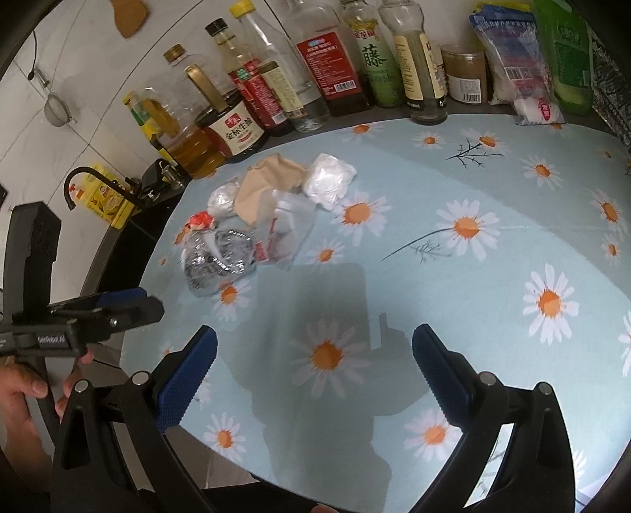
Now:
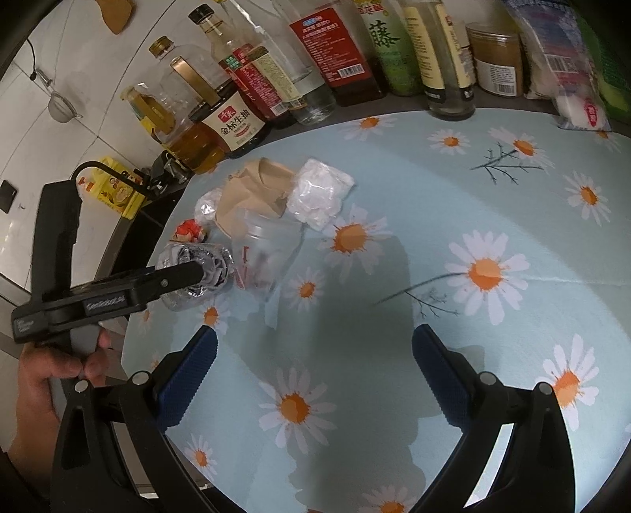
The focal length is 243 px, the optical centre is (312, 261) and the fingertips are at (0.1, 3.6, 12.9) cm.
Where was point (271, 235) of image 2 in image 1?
[297, 210]
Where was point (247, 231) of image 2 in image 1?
[275, 206]
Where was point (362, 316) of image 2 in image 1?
[377, 268]
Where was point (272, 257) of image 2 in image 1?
[290, 235]
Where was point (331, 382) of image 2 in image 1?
[359, 324]
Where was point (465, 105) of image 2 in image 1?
[439, 112]
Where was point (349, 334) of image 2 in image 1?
[368, 283]
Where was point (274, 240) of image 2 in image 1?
[298, 214]
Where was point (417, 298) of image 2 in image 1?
[418, 249]
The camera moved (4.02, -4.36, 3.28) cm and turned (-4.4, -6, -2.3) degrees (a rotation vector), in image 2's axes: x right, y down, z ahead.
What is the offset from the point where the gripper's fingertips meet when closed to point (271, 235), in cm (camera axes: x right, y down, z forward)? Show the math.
Same point in image 1: (297, 210)
Lens distortion: small
Without the rotation = (297, 210) rotated by (4.4, 6, 2.3) degrees = (325, 190)
Parallax in x = 325 - 271 = 54 px
Pixels from centre = 325 - 312 = 13 px
Depth = (focal length * move right - pixels from centre * move ahead) / parallax = (243 * 4.02 - 13 * 3.28) / 54 = (976.86 - 42.64) / 54 = 934.22 / 54 = 17.3 cm
Right of the camera = (x - centre x) * depth / focal length = (271 - 312) * 17.3 / 243 = -2.9 cm
Down from the camera = (y - centre y) * depth / focal length = (235 - 261) * 17.3 / 243 = -1.9 cm
Offset = (right, down, depth) - fingertips = (-2.9, -1.9, 17.3) - (0.1, 3.6, 12.9) = (-3.0, -5.5, 4.4) cm
Between the fingers? no
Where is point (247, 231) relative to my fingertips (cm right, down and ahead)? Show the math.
Same point in image 1: (275, 206)
Lens distortion: small
Without the rotation = (275, 206) rotated by (4.4, 6, 2.3) degrees = (303, 186)
Parallax in x = 303 - 247 = 56 px
Pixels from centre = 303 - 312 = -9 px
Depth = (focal length * move right - pixels from centre * move ahead) / parallax = (243 * 4.02 - (-9) * 3.28) / 56 = (976.86 - (-29.52)) / 56 = 1006.38 / 56 = 18.0 cm
Right of the camera ≈ -5.0 cm
Down from the camera ≈ -2.3 cm
Offset = (right, down, depth) - fingertips = (-5.0, -2.3, 18.0) - (0.1, 3.6, 12.9) = (-5.1, -5.9, 5.1) cm
Between the fingers? no
